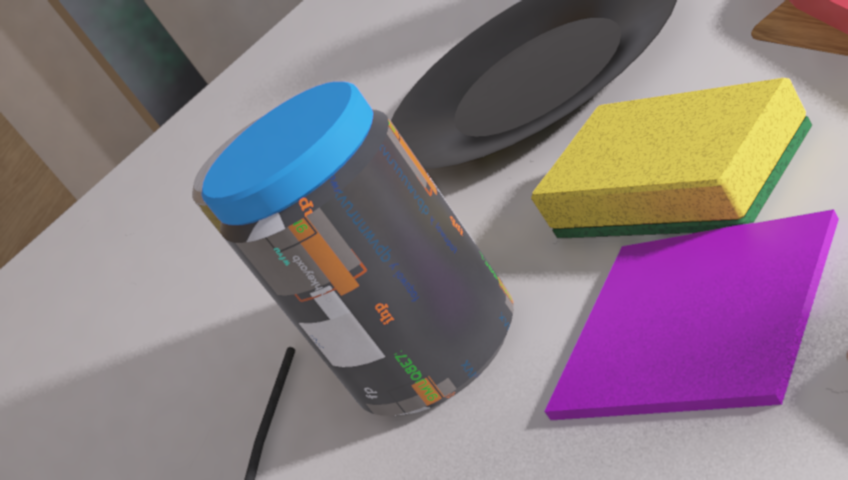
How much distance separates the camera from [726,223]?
0.508 m

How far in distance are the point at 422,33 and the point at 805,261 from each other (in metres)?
0.533

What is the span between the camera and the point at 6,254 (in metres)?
3.741

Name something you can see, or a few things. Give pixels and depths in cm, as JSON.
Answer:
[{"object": "plate", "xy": [523, 74], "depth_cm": 75.7}, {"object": "sponge", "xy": [674, 162], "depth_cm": 52.4}]

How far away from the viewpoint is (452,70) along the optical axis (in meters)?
0.809

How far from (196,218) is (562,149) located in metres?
0.348

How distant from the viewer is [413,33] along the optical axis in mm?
956

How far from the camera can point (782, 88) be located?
524 mm

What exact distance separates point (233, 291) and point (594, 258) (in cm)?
28.4

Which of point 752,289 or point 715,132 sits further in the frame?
point 715,132

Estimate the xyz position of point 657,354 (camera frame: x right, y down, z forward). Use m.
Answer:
(0.090, 0.044, 0.466)

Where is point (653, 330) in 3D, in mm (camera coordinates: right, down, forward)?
(91, 36, 479)

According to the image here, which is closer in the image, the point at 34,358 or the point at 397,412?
the point at 397,412

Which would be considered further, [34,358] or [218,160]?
[34,358]

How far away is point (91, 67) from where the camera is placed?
12.775ft

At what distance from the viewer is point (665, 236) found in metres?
0.536

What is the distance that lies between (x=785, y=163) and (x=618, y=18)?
0.243 m

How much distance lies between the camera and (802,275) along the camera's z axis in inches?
17.89
